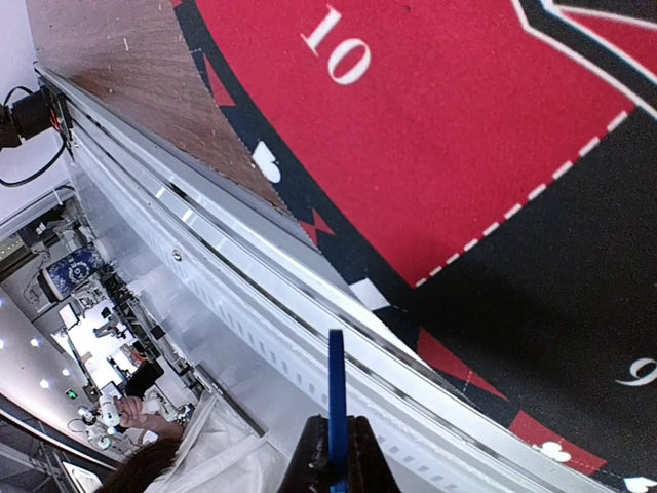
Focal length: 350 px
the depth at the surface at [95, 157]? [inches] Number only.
11.7
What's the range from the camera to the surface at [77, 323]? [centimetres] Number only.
302.4
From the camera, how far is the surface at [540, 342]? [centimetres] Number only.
8.0
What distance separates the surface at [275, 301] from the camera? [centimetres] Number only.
18.0
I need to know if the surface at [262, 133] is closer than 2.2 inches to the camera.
no
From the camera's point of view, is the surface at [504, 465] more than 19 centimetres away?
no
